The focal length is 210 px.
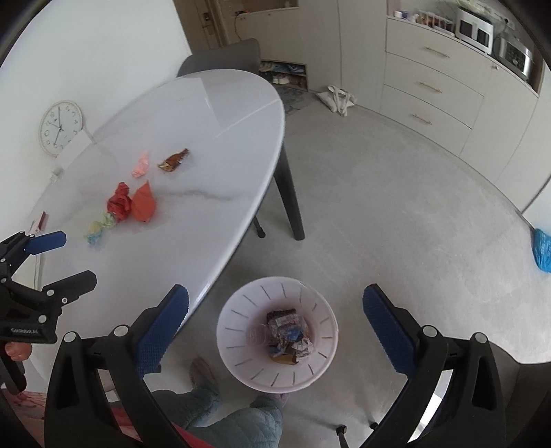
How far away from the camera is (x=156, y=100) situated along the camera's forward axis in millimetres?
624

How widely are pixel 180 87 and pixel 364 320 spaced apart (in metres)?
1.246

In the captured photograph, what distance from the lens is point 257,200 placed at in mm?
282

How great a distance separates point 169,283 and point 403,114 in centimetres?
188.9

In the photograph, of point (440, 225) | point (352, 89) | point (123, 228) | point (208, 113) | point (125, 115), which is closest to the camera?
point (123, 228)

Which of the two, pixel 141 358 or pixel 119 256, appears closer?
pixel 141 358

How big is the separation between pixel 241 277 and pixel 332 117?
146.1 centimetres

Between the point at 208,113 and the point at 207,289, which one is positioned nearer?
the point at 207,289

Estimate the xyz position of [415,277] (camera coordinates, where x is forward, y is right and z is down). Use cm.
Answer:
(86.7, 69.8, 25.1)

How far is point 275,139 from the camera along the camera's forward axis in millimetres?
343

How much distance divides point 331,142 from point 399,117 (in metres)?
0.696

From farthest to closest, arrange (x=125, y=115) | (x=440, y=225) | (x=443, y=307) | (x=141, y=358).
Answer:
(x=440, y=225), (x=443, y=307), (x=125, y=115), (x=141, y=358)

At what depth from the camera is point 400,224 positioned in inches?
40.24

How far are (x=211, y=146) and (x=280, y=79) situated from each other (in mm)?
2282

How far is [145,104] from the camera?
637 millimetres

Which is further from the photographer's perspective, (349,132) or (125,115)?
(349,132)

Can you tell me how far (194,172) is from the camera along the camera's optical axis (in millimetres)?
333

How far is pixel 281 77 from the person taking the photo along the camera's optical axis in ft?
6.564

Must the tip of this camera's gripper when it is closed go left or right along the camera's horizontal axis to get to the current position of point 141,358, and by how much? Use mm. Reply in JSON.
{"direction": "left", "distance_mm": 51}

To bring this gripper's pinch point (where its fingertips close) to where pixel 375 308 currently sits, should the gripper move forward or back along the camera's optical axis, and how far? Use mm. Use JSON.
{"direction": "back", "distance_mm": 39}

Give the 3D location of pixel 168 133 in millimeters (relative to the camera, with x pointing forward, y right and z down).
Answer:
(434, -257, -227)

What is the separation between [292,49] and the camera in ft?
5.052

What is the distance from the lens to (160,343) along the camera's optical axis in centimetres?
7.3

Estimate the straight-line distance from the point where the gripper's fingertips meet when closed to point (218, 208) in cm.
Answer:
18.4

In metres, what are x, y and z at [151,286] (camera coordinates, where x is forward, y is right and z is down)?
(0.239, -0.164, 0.078)

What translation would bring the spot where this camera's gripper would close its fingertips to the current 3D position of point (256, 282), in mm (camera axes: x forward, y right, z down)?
(321, -42, 83)

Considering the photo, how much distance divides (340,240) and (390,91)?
1.309 meters
